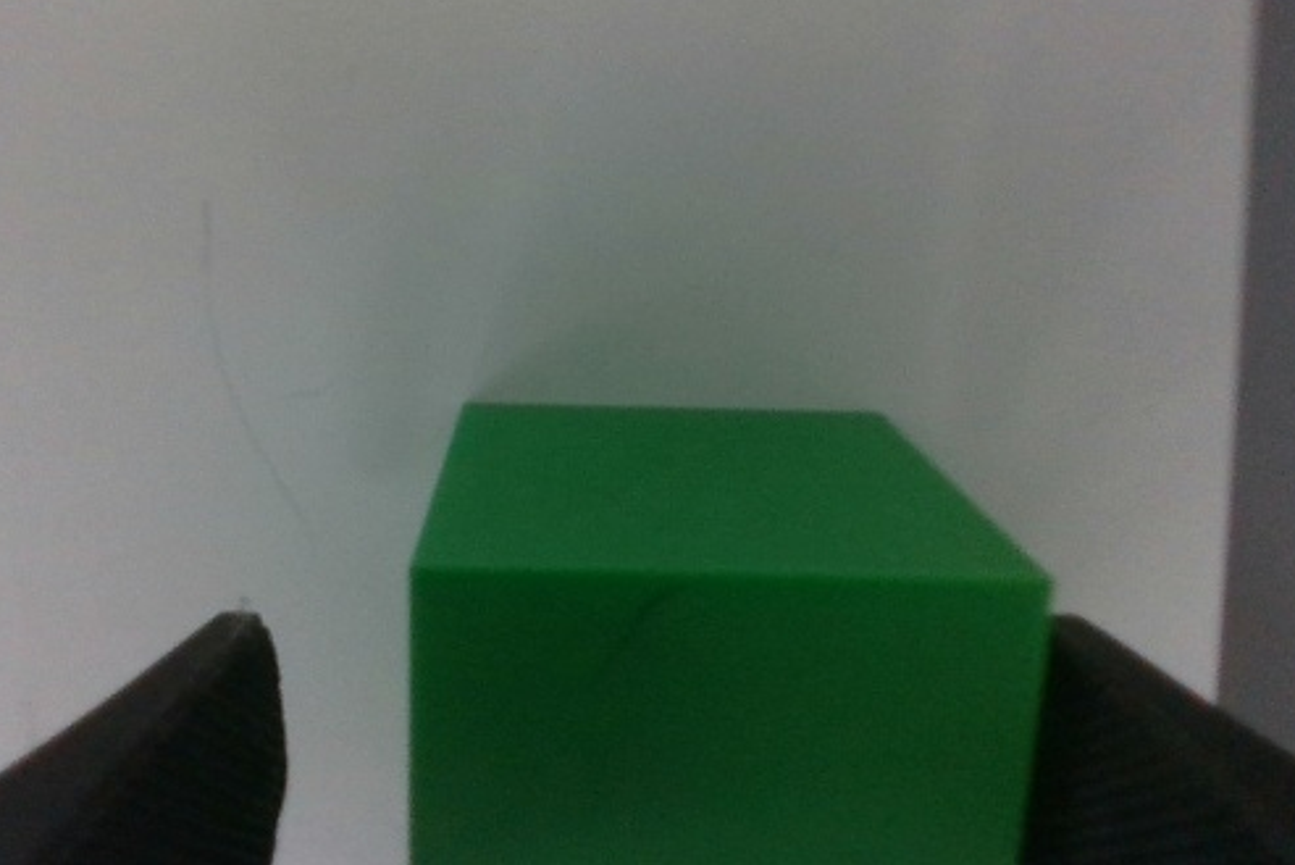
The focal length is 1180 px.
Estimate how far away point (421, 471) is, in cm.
13.9
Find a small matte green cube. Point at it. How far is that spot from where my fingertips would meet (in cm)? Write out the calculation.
Where the fingertips would meet: at (633, 723), depth ≈ 11.9 cm
Small matte green cube: at (723, 634), depth ≈ 9.4 cm
Forward = object depth − fingertip depth = 9.4 − 11.9 = -2.5 cm
Right of the fingertips ≈ 0.6 cm
Down from the fingertips ≈ -1.4 cm
Total distance = √(forward² + right² + down²) = √((-2.5)² + 0.6² + (-1.4)²) = 2.9 cm
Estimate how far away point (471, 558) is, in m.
0.094
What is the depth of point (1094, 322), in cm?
13.6
